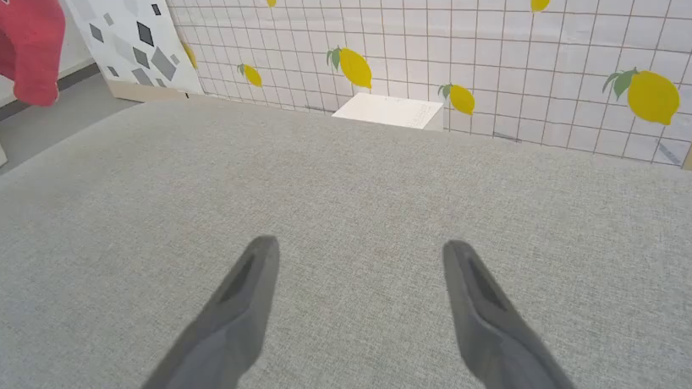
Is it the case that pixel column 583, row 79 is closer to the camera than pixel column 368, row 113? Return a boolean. True
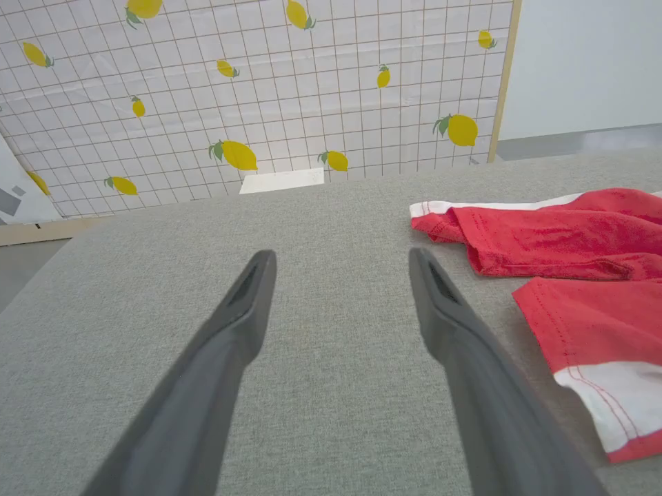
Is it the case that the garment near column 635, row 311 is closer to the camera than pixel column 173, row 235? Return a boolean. True
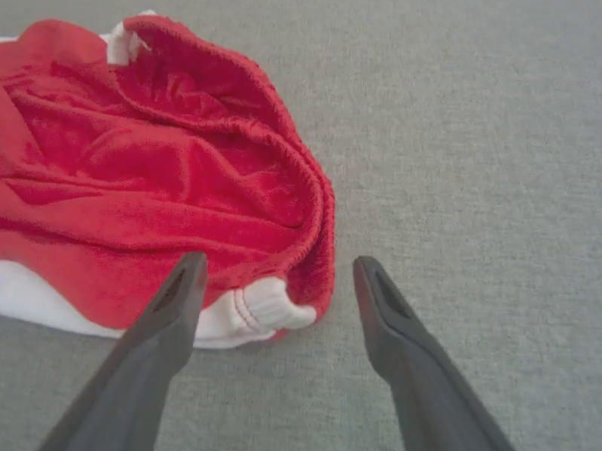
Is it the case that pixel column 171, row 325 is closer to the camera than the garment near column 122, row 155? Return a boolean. True
